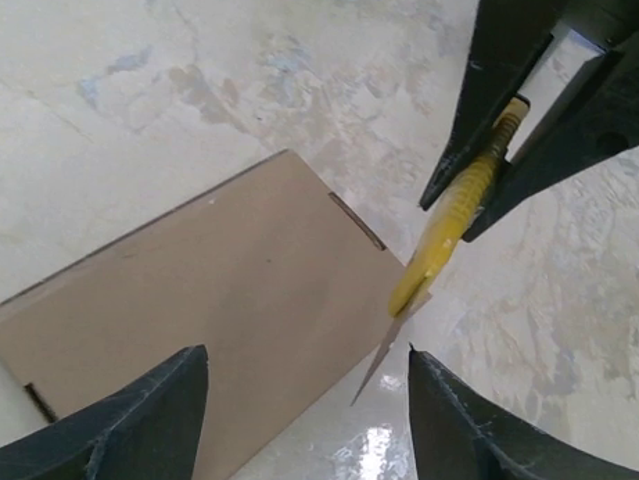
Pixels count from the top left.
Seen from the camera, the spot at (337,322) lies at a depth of 29.7 centimetres.
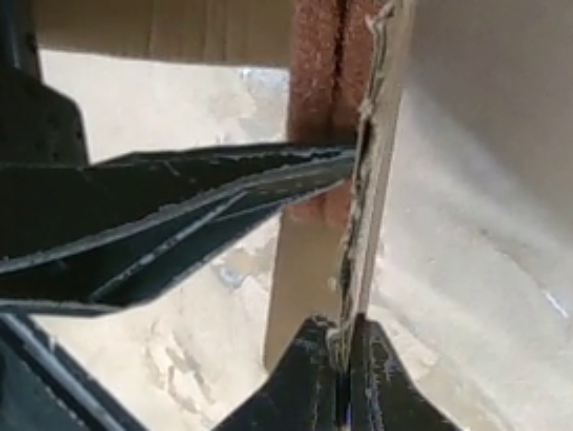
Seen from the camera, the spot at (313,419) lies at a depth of 9.5 centimetres.
